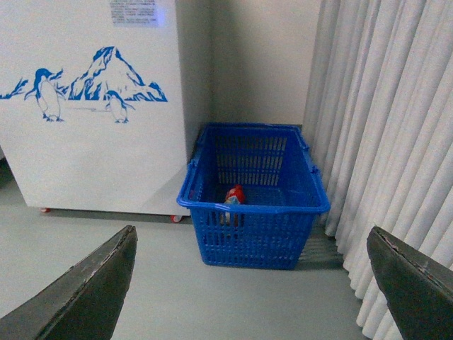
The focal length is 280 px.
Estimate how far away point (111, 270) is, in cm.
8.3
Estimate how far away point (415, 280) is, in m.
0.078
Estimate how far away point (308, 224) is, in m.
0.645
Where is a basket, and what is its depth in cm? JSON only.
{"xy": [248, 241], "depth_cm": 72.8}
